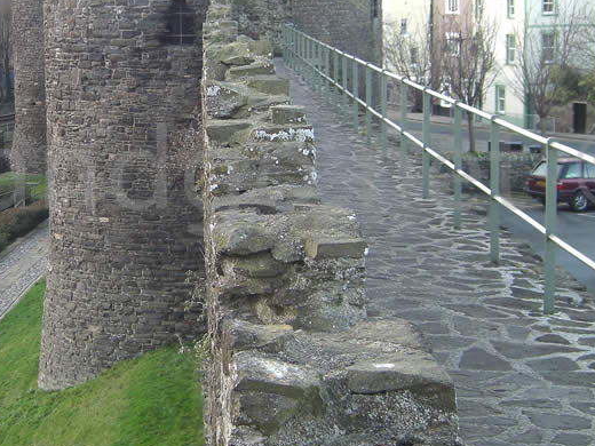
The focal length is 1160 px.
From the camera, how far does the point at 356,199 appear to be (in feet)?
31.6

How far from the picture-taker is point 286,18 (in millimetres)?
22479

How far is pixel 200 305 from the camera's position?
578 inches

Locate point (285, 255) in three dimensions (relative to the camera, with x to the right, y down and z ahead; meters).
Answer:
(-0.05, 0.13, 4.48)

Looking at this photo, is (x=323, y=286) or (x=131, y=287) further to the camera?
(x=131, y=287)

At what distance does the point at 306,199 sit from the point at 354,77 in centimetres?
884

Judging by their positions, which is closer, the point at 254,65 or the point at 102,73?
the point at 254,65

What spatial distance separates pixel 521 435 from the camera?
460 cm

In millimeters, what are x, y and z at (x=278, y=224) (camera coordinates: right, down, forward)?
(-77, 7, 4714)

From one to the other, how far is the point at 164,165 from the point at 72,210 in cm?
158

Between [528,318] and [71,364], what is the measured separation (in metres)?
10.9

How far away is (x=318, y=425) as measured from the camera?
306 cm

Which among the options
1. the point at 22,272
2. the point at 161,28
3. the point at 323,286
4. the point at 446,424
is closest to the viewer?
the point at 446,424

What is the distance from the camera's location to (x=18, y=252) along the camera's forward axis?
94.3 feet

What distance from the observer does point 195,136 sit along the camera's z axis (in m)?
14.9

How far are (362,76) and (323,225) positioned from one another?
18.1m

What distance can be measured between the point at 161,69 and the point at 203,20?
2.75ft

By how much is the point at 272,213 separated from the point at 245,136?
225 centimetres

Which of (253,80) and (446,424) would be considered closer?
(446,424)

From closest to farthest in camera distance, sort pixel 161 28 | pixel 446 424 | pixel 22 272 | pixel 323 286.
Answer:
pixel 446 424
pixel 323 286
pixel 161 28
pixel 22 272

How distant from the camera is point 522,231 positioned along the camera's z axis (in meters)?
9.93

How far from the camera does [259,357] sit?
3.24 metres

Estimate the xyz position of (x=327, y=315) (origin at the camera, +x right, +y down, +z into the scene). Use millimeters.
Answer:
(110, 338, 4297)
